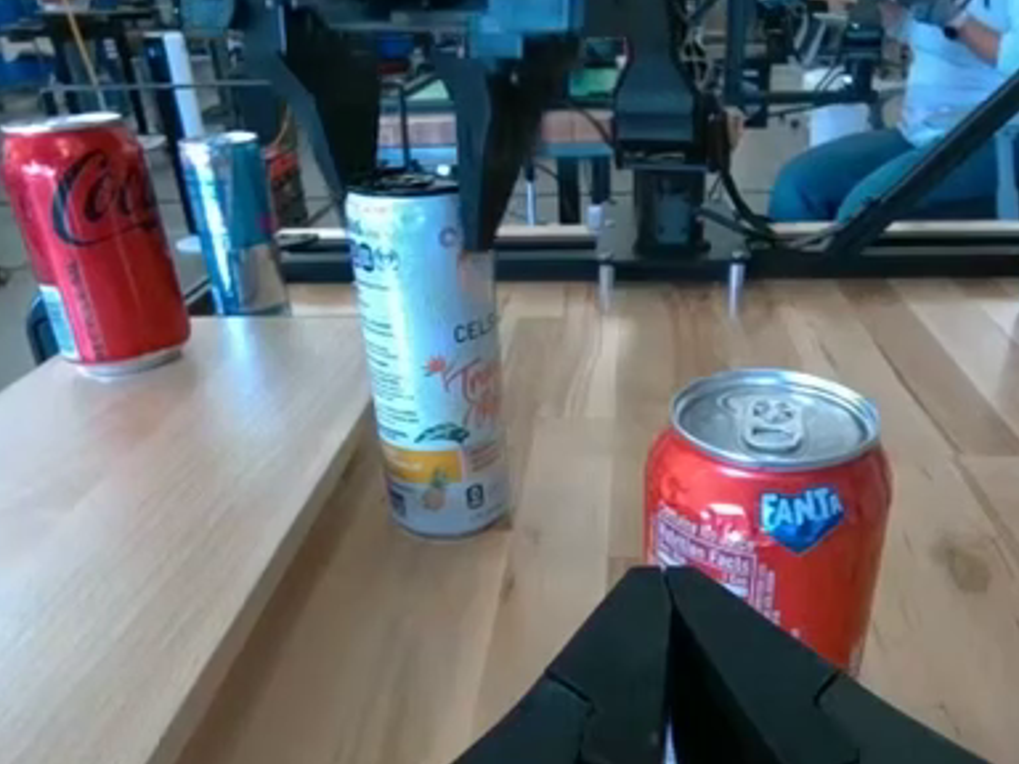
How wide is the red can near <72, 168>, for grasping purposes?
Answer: 2.5 inches.
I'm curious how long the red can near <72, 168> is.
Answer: 5.0 inches.
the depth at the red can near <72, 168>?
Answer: 16.0 inches.
